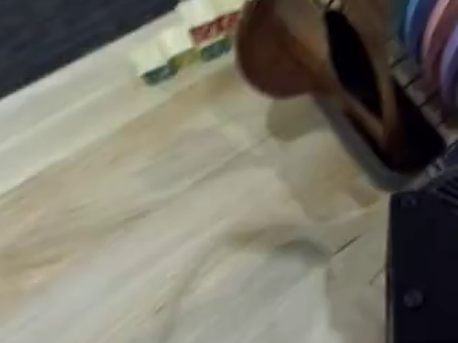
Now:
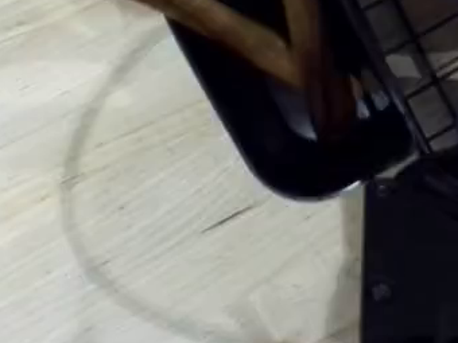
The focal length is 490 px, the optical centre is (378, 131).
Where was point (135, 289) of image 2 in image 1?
[297, 291]
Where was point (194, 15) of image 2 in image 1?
[353, 110]
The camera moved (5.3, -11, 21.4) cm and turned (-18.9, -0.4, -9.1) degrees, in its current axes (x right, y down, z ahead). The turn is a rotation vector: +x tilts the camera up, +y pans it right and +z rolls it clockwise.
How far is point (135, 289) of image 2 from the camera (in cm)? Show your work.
Match in image 1: (297, 291)
Lens distortion: small
Corrected for the turn = (297, 291) rotated by (18.9, 0.4, 9.1) degrees = (293, 111)
Shift in y = 111 - 289 = -178 px
Pixels from centre = 111 - 131 = -20 px
Depth = (focal length * move down - pixels from centre * move ahead) / shift = (490 * (-11) - (-20) * 21.4) / (-178) = (-5390 - (-428)) / (-178) = -4962 / (-178) = 27.9 cm
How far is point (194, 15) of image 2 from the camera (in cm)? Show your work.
Match in image 1: (353, 110)
Lens distortion: small
Corrected for the turn = (353, 110) rotated by (18.9, 0.4, 9.1) degrees = (372, -64)
Shift in x = 372 - 194 = 178 px
Pixels from centre = 372 - 378 = -6 px
Depth = (focal length * move right - pixels from centre * move ahead) / shift = (490 * 5.3 - (-6) * 21.4) / 178 = (2597 - (-128.4)) / 178 = 2725.4 / 178 = 15.3 cm
